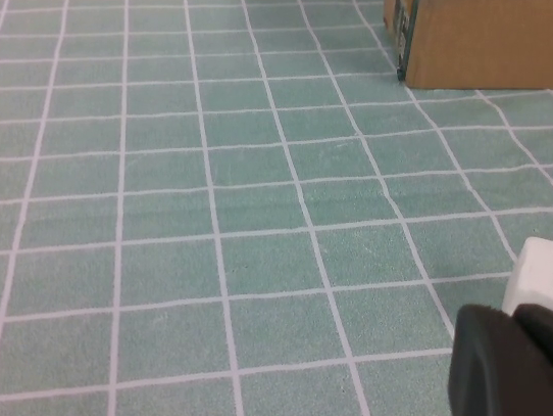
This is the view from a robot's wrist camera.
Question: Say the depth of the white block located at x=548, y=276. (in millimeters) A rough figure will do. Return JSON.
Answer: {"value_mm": 256}

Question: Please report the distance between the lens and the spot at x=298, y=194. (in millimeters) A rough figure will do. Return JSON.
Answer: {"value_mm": 345}

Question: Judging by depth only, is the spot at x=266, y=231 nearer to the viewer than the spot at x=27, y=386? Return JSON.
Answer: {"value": false}

